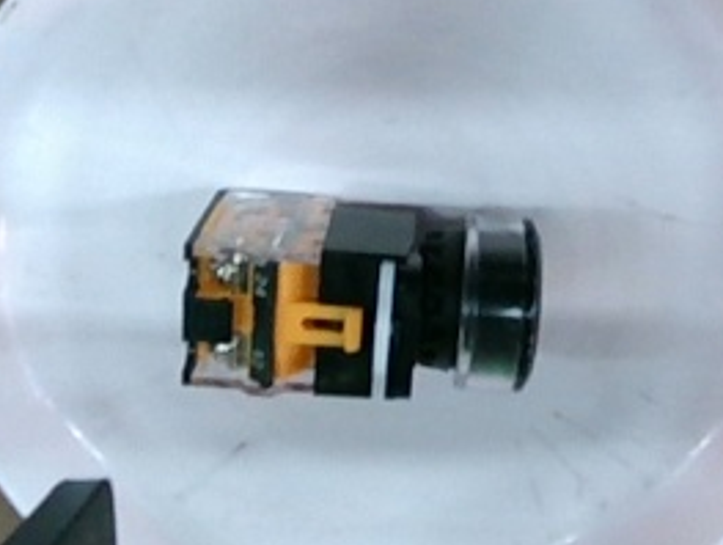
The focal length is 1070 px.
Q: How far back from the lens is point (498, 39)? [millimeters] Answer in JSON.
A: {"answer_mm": 212}
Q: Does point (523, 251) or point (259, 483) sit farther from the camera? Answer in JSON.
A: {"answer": "point (259, 483)"}
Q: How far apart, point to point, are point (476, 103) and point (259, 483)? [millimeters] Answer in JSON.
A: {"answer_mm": 100}
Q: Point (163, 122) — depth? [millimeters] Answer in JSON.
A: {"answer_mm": 223}
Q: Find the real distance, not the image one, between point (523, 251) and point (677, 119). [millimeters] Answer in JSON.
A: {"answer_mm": 44}
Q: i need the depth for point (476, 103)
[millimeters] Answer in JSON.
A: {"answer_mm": 218}
